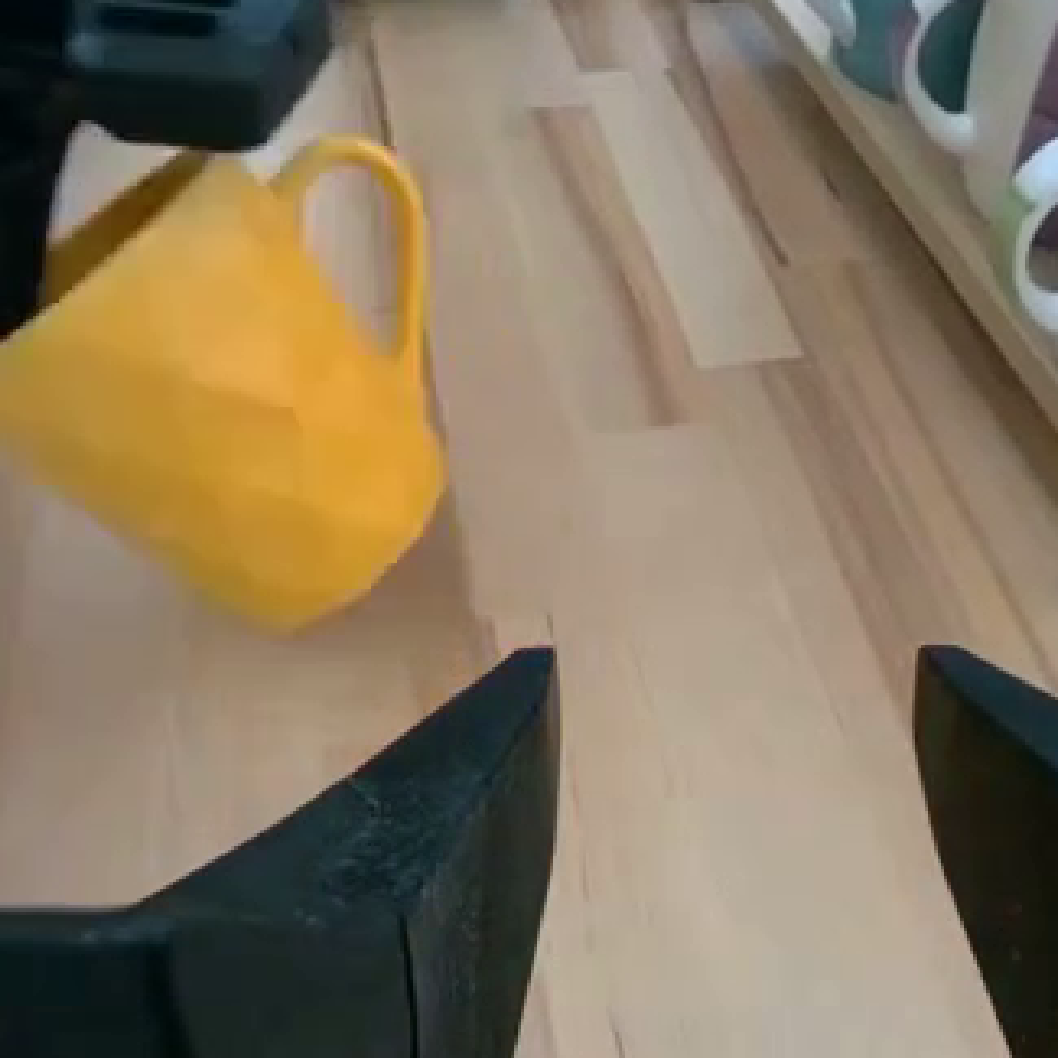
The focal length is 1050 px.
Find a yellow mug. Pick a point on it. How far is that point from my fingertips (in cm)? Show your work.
Where the fingertips would meet: pixel (754, 680), depth ≈ 10.9 cm
Yellow mug: pixel (196, 398), depth ≈ 22.8 cm
Forward = object depth - fingertip depth = 22.8 - 10.9 = 11.9 cm
Right of the fingertips ≈ -10.9 cm
Down from the fingertips ≈ -4.1 cm
Straight-line distance = sqrt(forward^2 + right^2 + down^2) = sqrt(11.9^2 + (-10.9)^2 + (-4.1)^2) = 16.7 cm
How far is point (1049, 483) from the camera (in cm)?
36.2
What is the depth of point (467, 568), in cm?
31.9
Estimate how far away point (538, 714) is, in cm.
8.9
